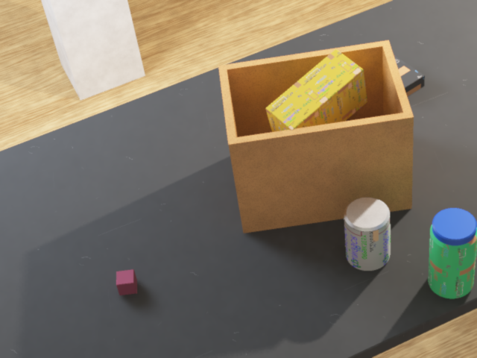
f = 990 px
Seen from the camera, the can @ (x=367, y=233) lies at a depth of 1.6 meters.
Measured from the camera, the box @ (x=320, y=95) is 1.6 meters away.
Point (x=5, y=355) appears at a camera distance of 1.6 meters.
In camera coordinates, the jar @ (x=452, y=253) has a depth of 1.5 meters.
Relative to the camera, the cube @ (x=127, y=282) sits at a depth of 1.7 meters.
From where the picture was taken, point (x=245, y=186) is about 1.7 meters away.
